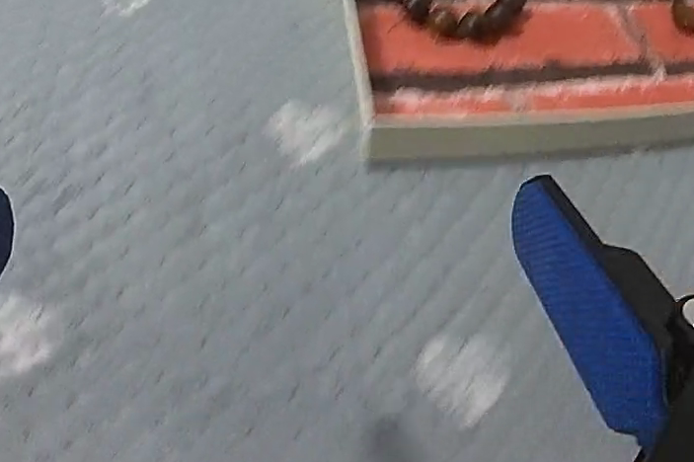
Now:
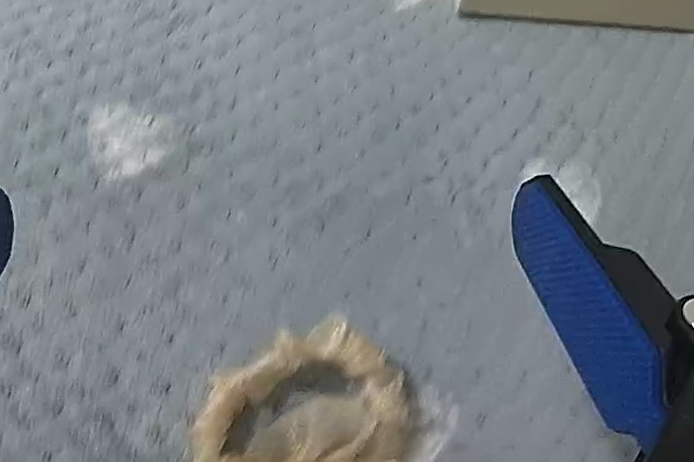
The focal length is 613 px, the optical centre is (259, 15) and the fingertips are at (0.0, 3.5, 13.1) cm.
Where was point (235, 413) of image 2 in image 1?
out of view
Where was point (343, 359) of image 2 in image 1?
out of view
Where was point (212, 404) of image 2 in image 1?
out of view
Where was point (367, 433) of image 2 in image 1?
out of view
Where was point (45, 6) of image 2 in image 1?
out of view
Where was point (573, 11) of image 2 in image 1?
[497, 146]
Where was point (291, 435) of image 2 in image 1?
out of view
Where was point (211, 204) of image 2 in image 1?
[99, 401]
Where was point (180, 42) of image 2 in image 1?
[69, 221]
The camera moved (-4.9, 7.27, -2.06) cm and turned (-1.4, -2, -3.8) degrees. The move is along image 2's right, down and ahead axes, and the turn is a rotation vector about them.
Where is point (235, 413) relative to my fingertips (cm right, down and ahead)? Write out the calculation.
Match in image 1: out of view, so can't triangulate
Depth by eye: about 16.1 cm
Right of the camera: about -0.8 cm
Down from the camera: about 12.4 cm
From the fingertips = (right, down, depth) - fingertips = (-0.8, 12.4, 16.1) - (0.0, 3.5, 13.1) = (-0.8, 8.9, 3.0) cm
Between the fingers? no
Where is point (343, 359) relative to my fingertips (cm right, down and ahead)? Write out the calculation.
Match in image 1: out of view, so can't triangulate
Depth by eye: about 16.5 cm
Right of the camera: about 2.6 cm
Down from the camera: about 10.6 cm
From the fingertips = (right, down, depth) - fingertips = (2.6, 10.6, 16.5) - (0.0, 3.5, 13.1) = (2.6, 7.1, 3.4) cm
Between the fingers? no
